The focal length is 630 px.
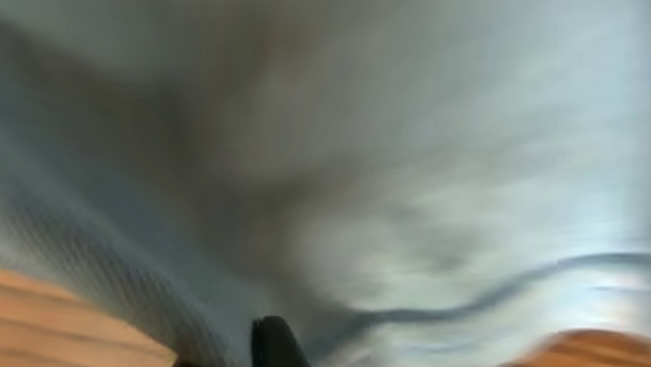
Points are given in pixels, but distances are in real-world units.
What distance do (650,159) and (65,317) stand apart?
0.386 ft

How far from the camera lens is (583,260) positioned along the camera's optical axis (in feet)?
0.43

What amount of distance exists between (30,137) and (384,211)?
0.07 meters

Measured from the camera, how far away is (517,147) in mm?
117

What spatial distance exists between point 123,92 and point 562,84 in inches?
2.96

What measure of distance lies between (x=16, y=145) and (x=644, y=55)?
0.11m

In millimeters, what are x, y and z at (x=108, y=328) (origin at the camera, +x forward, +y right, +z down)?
(134, -47, 31)

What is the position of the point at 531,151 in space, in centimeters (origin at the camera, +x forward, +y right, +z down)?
(11.7, 3.6, -0.6)

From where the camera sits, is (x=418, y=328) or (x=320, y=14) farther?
(x=418, y=328)

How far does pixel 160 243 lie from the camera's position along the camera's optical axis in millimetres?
122

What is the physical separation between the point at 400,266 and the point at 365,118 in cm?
3.2

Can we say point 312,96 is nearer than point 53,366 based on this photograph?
Yes

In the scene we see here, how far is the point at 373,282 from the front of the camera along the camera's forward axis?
12.9cm

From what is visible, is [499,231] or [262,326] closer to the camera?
[262,326]

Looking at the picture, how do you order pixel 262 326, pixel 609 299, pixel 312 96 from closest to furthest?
pixel 262 326 < pixel 312 96 < pixel 609 299

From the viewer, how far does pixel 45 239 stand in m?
0.12

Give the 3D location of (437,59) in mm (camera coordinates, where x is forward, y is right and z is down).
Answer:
(107, 18, -21)

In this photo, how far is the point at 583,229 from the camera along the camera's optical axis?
12.6 cm

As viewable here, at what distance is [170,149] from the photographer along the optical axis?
113mm

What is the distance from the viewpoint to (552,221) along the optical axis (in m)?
0.12

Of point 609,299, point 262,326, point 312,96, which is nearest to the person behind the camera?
point 262,326

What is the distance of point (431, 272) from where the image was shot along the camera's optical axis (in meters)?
0.13
